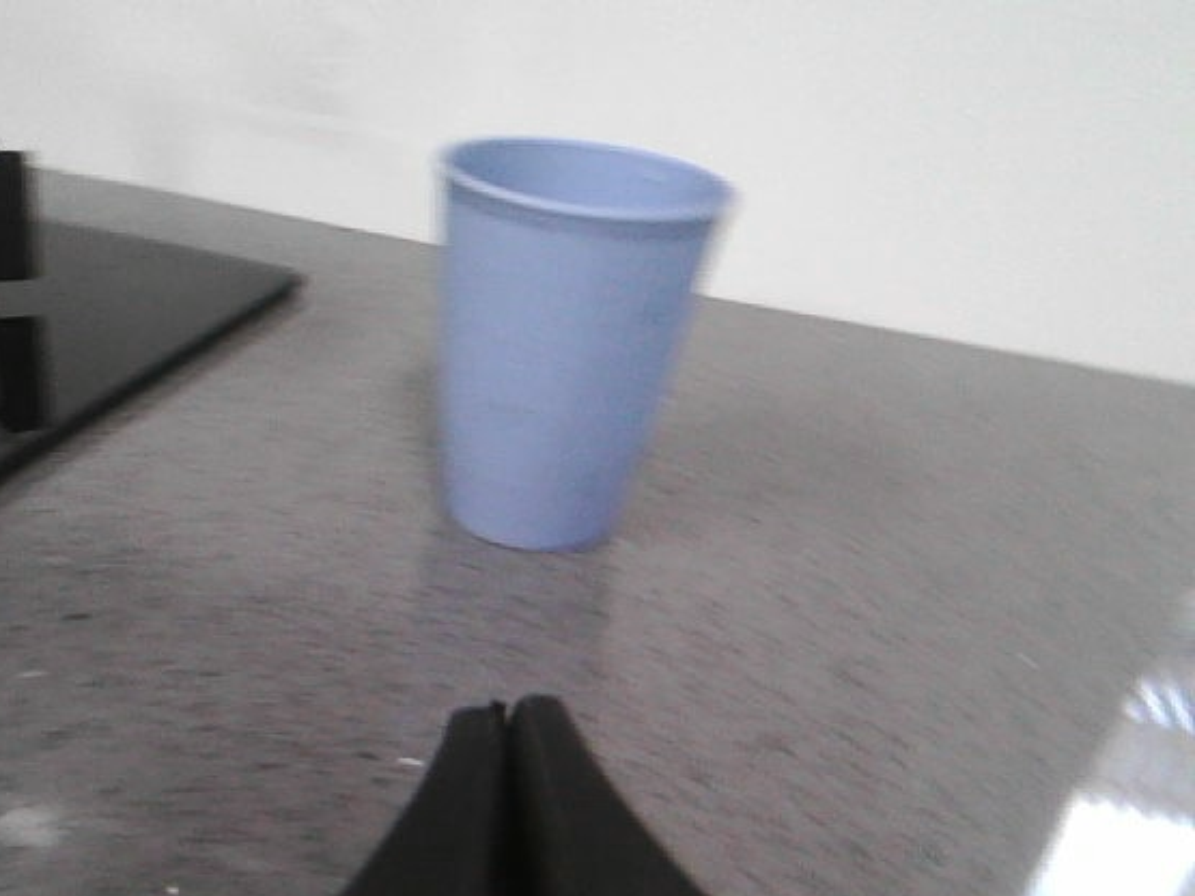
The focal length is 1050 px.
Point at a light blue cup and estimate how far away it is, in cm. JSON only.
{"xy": [575, 238], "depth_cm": 26.0}
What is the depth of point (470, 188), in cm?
26.5
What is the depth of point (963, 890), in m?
0.225
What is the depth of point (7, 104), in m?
0.613
